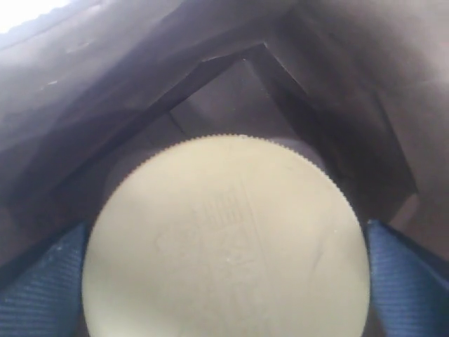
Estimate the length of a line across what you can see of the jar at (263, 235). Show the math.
Physical size ≈ 7.2 cm
Opposite edges: (90, 235), (363, 235)
Size in the image = 363 − 90 = 273 px
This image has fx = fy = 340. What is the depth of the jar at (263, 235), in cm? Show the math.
Depth = focal length × physical size / size in the image = 340 × 7.2 / 273 = 9.0 cm
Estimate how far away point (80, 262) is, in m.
0.09
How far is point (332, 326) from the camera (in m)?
0.09
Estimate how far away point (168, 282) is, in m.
0.09
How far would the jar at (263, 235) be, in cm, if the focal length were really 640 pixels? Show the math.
Depth = focal length × physical size / size in the image = 640 × 7.2 / 273 = 16.9 cm
